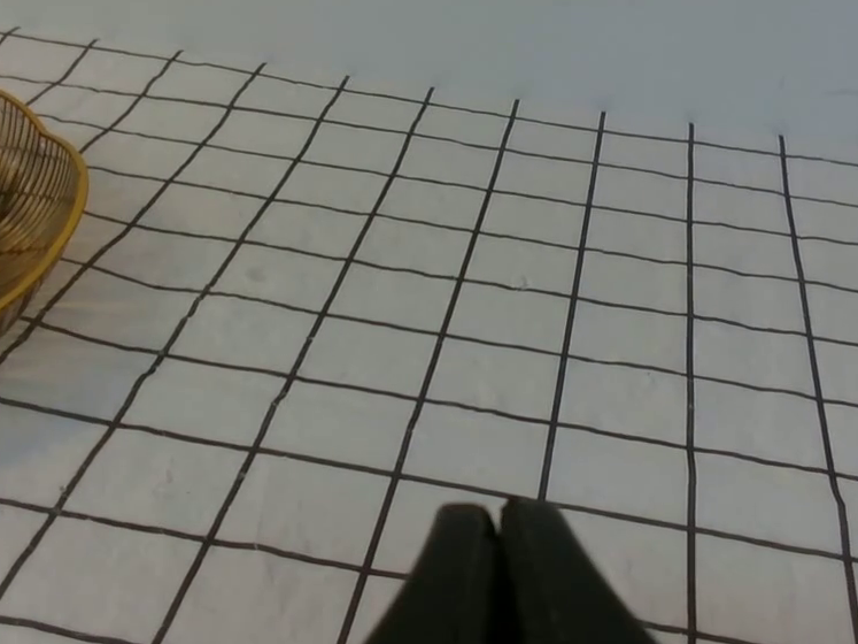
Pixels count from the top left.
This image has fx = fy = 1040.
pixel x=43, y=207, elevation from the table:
2.4 cm
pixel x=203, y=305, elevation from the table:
0.0 cm
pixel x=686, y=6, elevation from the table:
5.7 cm
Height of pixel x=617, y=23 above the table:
4.4 cm
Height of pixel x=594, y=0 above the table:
5.4 cm
